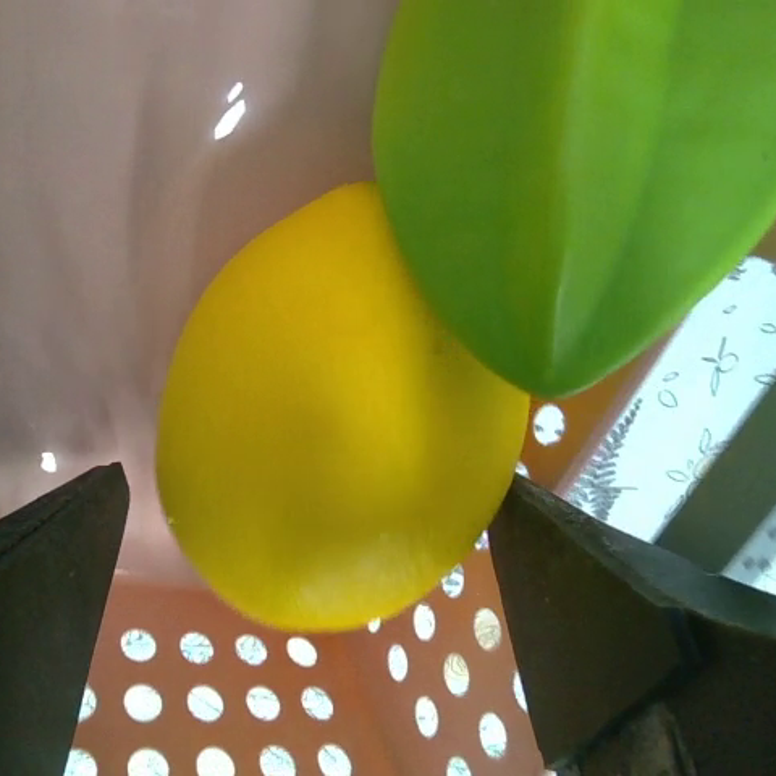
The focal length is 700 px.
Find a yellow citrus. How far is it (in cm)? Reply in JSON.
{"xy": [335, 421], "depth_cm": 11.4}
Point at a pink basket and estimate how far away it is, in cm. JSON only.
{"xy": [270, 695], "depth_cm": 17.2}
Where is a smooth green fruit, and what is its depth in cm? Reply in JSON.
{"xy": [594, 162], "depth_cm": 8.0}
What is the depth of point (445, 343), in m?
0.112
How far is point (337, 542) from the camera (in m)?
0.120
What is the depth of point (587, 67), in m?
0.078
